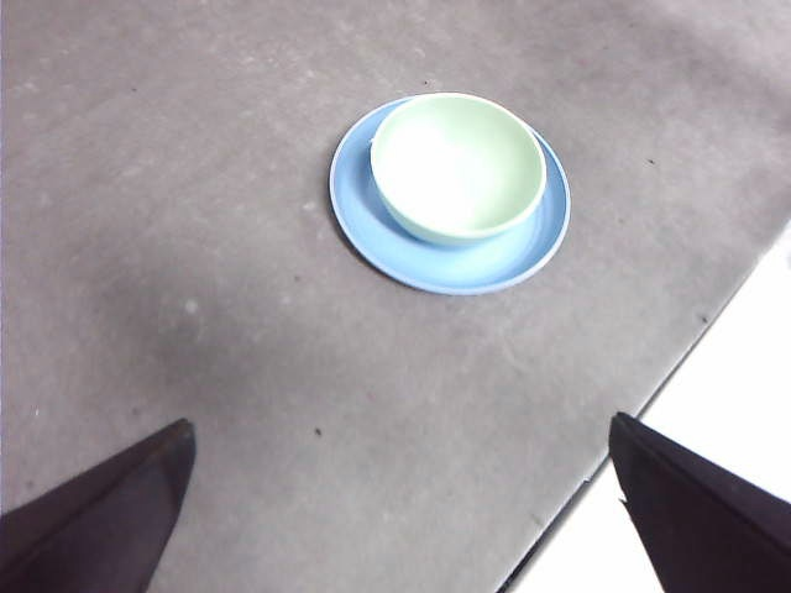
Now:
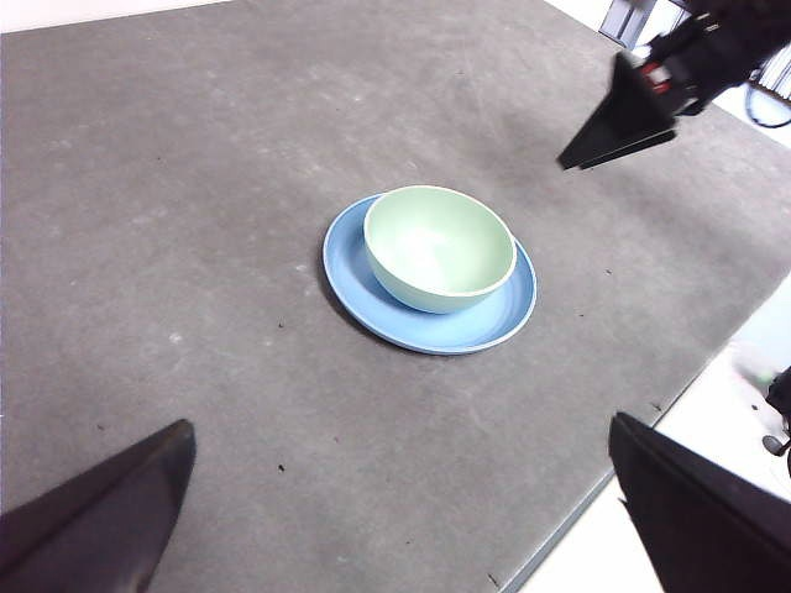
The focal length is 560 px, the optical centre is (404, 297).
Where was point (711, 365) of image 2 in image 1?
[763, 261]
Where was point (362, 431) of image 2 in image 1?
[394, 385]
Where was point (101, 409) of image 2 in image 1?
[132, 393]
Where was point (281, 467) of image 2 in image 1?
[317, 431]
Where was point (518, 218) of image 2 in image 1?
[546, 105]
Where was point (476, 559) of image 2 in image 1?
[517, 502]
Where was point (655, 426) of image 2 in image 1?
[700, 341]
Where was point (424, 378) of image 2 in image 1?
[453, 318]
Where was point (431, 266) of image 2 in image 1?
[451, 183]
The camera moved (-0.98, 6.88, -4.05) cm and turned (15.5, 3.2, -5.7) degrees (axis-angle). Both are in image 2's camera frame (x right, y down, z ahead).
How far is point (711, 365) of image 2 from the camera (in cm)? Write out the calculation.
In image 1: (763, 261)
Lens distortion: small
Corrected for the turn = (763, 261) rotated by (-15.5, -3.2, 5.7) degrees = (724, 447)
Disparity in y = 447 − 365 = 82 px
Pixels from centre = 447 − 297 = 150 px
Depth = (focal length × move down − pixels from centre × move ahead) ÷ disparity = (560 × 6.88 − 150 × (-4.05)) ÷ 82 = (3852.8 − (-607.5)) ÷ 82 = 4460.3 ÷ 82 = 54.4 cm
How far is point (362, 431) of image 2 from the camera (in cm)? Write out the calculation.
In image 1: (394, 385)
Lens distortion: small
Corrected for the turn = (394, 385) rotated by (-15.5, -3.2, 5.7) degrees = (343, 548)
Disparity in y = 548 − 431 = 117 px
Pixels from centre = 548 − 297 = 251 px
Depth = (focal length × move down − pixels from centre × move ahead) ÷ disparity = (560 × 6.88 − 251 × (-4.05)) ÷ 117 = (3852.8 − (-1016.55)) ÷ 117 = 4869.35 ÷ 117 = 41.6 cm
